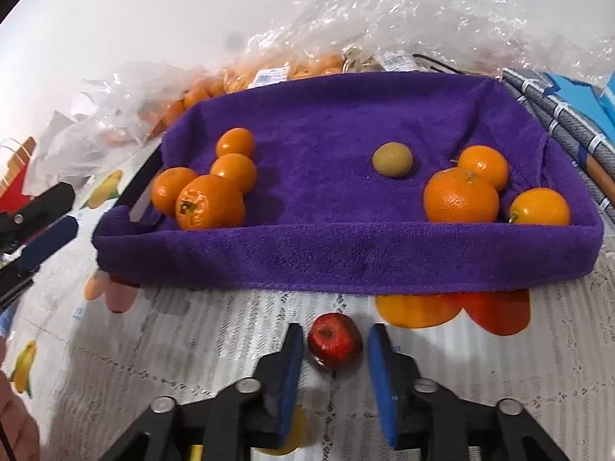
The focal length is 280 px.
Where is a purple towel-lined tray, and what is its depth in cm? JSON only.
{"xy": [330, 251], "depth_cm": 12.2}
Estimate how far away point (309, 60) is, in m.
0.284
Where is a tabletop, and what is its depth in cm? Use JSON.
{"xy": [537, 384], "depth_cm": 9.6}
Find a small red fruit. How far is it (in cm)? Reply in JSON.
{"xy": [334, 345], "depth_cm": 11.0}
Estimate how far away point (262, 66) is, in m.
0.304
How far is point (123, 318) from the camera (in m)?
0.152
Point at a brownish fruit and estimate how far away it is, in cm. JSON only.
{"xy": [392, 160], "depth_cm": 16.6}
